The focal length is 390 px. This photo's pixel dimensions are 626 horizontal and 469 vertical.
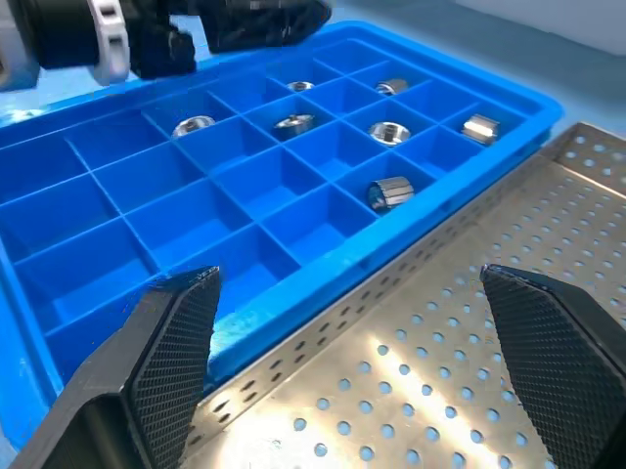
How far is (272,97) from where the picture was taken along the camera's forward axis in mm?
365

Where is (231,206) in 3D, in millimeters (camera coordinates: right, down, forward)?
(-48, -18, 247)

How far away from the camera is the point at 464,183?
23.2cm

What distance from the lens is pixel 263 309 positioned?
0.548 feet

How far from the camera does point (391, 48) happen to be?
37.6 cm

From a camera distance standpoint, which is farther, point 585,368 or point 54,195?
point 54,195

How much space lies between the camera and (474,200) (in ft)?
0.822

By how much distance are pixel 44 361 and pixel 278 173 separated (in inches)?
7.42

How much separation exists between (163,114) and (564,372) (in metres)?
0.322

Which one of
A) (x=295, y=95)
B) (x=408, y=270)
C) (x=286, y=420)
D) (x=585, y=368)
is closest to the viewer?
(x=585, y=368)

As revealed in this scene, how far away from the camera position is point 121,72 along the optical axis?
7.13 inches

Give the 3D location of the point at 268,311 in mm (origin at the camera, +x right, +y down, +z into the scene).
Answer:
(-17, 33, 167)

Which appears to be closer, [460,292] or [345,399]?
[345,399]

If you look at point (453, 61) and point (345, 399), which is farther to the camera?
point (453, 61)

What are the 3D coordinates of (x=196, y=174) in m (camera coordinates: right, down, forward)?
(-0.076, -0.041, 0.264)

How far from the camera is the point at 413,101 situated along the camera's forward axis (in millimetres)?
351

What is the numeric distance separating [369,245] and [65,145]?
23.1 cm

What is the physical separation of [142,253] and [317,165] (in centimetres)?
15.4

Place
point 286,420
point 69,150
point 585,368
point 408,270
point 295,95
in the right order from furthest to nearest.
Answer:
point 295,95, point 69,150, point 408,270, point 286,420, point 585,368

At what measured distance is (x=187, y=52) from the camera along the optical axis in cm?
19.6

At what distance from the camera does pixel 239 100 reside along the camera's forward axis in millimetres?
361

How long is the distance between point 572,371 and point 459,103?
1.049 feet

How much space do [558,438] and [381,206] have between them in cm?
19.7
